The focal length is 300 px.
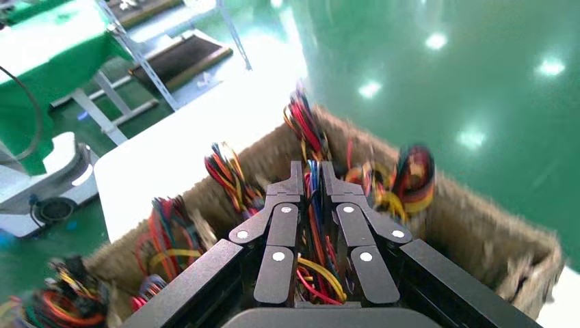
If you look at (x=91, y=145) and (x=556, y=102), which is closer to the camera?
(x=556, y=102)

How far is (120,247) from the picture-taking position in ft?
0.947

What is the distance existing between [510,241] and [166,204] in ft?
0.925

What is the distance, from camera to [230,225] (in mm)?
343

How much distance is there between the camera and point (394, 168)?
0.271m

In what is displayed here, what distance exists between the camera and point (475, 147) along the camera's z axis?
136.9 centimetres

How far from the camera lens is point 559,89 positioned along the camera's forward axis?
1.427 metres

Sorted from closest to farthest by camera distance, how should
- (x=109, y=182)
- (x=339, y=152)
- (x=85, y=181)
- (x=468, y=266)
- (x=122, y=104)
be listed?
(x=468, y=266)
(x=339, y=152)
(x=109, y=182)
(x=85, y=181)
(x=122, y=104)

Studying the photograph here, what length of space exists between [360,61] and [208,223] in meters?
2.064

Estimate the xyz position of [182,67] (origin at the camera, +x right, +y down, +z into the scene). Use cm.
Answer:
(-64.0, -58.1, 173.9)

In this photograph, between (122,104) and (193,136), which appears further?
(122,104)

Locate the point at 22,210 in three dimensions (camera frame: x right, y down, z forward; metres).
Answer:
(-1.470, 0.235, 1.607)

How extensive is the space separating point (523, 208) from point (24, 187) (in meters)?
2.333

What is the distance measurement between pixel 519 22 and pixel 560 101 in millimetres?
754

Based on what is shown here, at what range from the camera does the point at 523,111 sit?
1.414 metres

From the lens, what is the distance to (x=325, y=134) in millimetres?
330

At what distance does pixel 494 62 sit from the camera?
1683 millimetres

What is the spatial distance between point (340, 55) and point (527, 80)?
118.0cm

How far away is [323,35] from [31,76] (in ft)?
6.764

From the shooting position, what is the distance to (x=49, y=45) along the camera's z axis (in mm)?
1207

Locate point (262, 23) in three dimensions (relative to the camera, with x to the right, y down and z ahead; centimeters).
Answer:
(-31.6, -151.5, 313.1)

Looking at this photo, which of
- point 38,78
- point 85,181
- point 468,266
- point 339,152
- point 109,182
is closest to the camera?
point 468,266

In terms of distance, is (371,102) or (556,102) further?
(371,102)
